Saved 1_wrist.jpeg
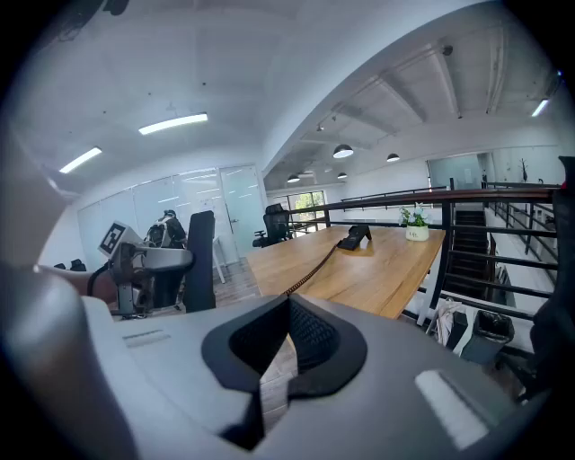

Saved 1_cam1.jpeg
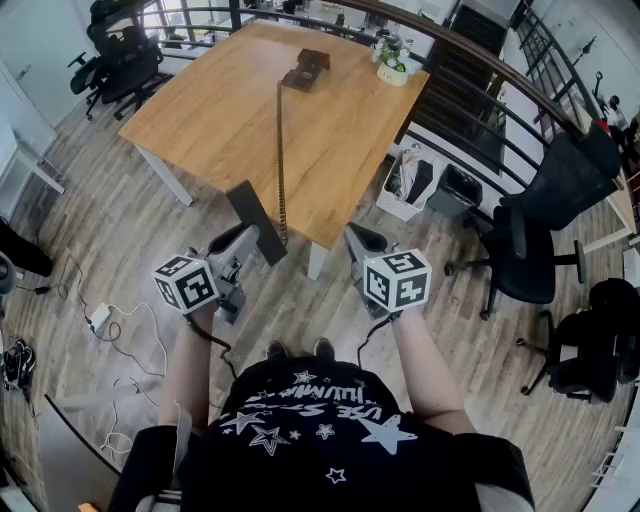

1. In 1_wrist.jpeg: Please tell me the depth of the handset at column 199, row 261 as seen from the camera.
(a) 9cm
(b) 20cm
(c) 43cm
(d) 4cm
(b) 20cm
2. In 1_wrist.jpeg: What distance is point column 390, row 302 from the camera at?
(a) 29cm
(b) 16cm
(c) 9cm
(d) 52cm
(a) 29cm
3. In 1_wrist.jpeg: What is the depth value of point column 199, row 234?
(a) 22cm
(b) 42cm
(a) 22cm
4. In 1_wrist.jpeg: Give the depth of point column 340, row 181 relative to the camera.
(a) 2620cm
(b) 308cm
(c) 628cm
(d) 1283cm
(c) 628cm
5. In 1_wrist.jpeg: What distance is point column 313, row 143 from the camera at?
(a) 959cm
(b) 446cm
(b) 446cm
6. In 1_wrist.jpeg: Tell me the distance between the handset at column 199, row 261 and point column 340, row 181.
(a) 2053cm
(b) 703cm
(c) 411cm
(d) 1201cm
(b) 703cm
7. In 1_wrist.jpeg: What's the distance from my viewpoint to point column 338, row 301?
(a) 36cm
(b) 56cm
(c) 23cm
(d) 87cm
(a) 36cm
